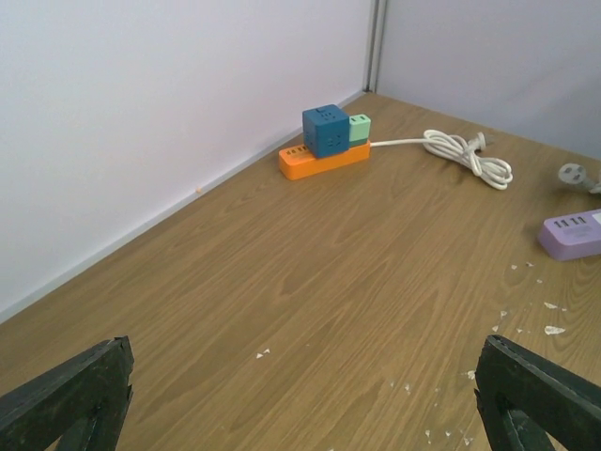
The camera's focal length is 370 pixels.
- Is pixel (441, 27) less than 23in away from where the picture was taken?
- no
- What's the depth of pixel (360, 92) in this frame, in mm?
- That's 885mm.
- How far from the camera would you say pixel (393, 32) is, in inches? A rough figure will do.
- Looks like 32in.
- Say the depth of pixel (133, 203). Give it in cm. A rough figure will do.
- Somewhere near 52cm.
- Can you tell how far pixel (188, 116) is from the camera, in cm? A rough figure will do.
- Depth: 53cm.
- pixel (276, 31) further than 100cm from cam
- no
